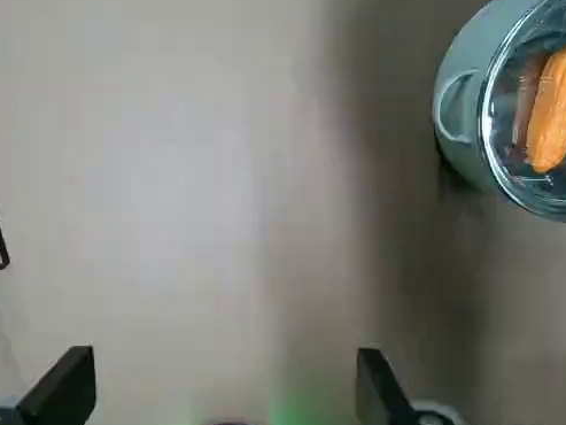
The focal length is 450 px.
Input: How far is the spot located at [558, 107] away from point [307, 154]? Answer in cm.
Output: 27.7 cm
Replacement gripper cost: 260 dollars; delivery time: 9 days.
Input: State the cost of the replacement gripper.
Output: 260 dollars
Input: What's the camera-distance offset of point [173, 398] beyond point [57, 106]? Answer in cm.
Output: 14.7 cm
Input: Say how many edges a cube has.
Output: A cube has twelve edges.
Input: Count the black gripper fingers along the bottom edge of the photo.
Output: There are two black gripper fingers along the bottom edge.
Input: Compare point [41, 214] with the spot located at [558, 107]: which one is closer to the camera?
Output: The spot located at [558, 107]
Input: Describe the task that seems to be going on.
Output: The gripper seems to be working around a pot-like container with an orange item in it, perhaps to move something in or out of it.
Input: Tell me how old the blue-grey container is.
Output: I can't tell the container's age from the photo.
